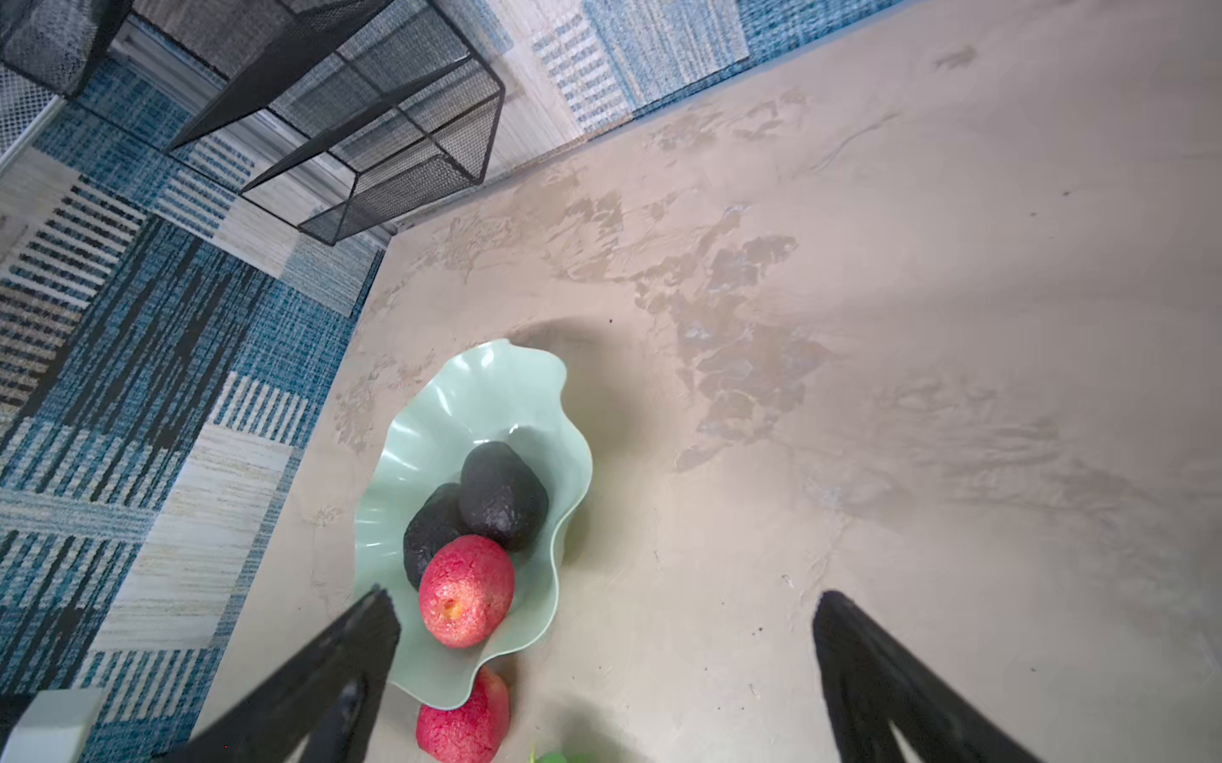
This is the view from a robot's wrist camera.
Of the avocado at x=503, y=496 and the apple at x=468, y=576, the more remote from the camera is the avocado.
The avocado at x=503, y=496 has a width of 0.075 metres.
In the real scene, the apple at x=468, y=576 and the avocado at x=503, y=496 are separated by 0.054 metres, point to point.
The picture puts the fruit bowl at a depth of 0.366 metres.
